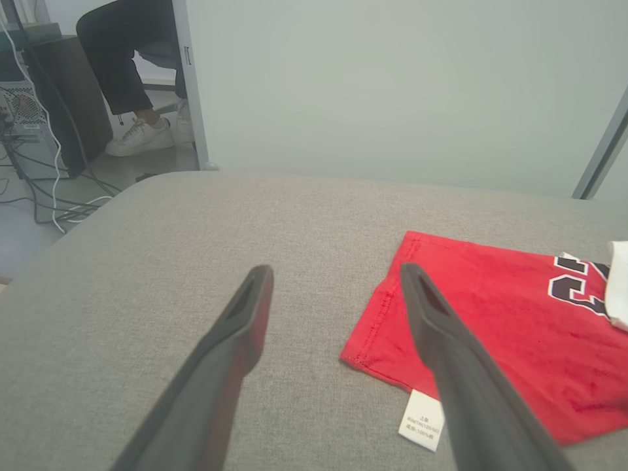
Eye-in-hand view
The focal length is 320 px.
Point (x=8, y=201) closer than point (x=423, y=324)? No
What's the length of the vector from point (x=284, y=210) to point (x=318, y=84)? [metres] Around 0.446 metres
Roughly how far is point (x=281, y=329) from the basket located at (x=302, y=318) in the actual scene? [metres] Basket not found
